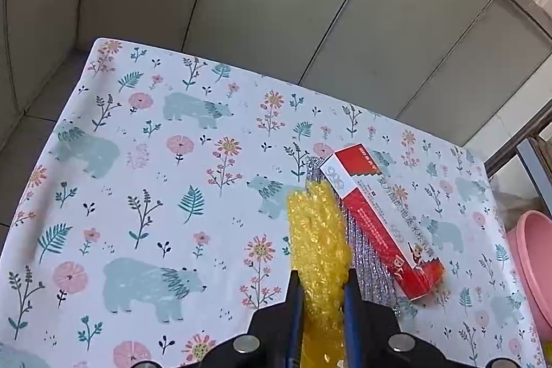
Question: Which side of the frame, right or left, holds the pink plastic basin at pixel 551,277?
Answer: right

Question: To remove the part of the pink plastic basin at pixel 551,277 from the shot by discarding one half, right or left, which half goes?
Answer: right

